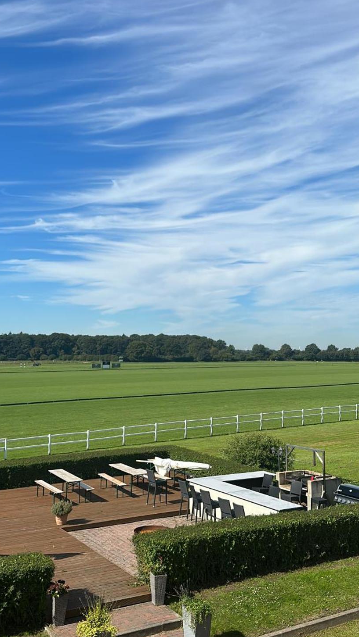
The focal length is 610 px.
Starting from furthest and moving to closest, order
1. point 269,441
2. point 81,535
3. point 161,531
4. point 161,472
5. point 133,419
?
point 133,419 → point 269,441 → point 161,472 → point 81,535 → point 161,531

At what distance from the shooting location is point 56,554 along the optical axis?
550 inches

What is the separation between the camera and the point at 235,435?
30610 millimetres

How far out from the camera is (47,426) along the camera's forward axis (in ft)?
153

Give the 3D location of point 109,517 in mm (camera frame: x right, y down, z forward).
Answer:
(-2024, 5750, 17363)

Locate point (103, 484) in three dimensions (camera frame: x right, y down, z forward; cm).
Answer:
(-276, 605, 2186)

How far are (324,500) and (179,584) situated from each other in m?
7.22

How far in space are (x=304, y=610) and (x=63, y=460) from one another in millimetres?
12938

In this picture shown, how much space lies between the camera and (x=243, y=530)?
13.0m

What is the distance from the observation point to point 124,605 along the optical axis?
11.4 meters

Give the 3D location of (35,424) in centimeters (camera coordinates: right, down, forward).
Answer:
(-1139, 855, 4771)

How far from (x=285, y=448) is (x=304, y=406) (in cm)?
4227

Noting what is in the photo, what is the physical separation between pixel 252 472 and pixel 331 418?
94.5 feet

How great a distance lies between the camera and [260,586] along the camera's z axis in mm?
12382

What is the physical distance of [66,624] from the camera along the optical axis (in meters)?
10.5

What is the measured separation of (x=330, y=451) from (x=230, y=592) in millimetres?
19430

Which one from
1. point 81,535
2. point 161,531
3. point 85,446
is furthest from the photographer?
point 85,446

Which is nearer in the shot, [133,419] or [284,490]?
[284,490]

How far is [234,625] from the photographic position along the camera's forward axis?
10526 millimetres

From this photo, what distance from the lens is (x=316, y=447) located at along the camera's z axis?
103 ft

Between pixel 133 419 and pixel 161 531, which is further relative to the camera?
pixel 133 419

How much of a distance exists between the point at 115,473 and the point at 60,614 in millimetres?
13122

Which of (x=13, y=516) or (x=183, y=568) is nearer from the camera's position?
(x=183, y=568)
